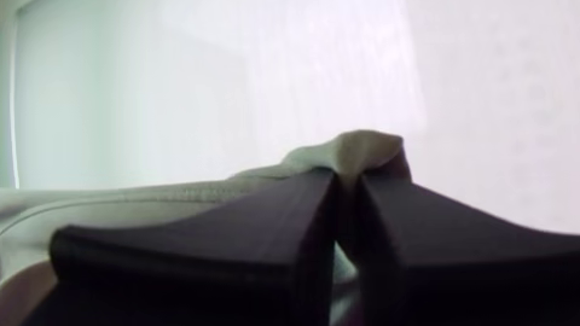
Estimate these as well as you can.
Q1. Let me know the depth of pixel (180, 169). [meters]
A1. 0.881 m.

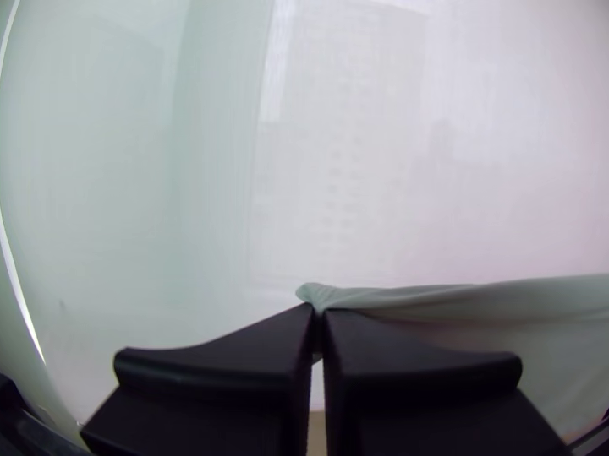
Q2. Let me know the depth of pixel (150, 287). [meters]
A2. 0.433 m.

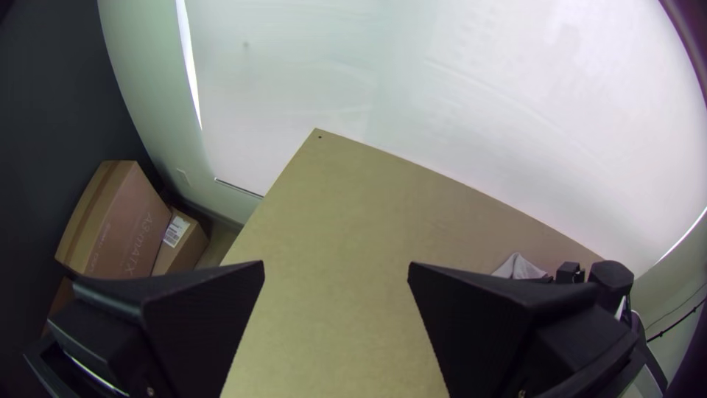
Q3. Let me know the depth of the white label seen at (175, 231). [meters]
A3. 1.054 m.

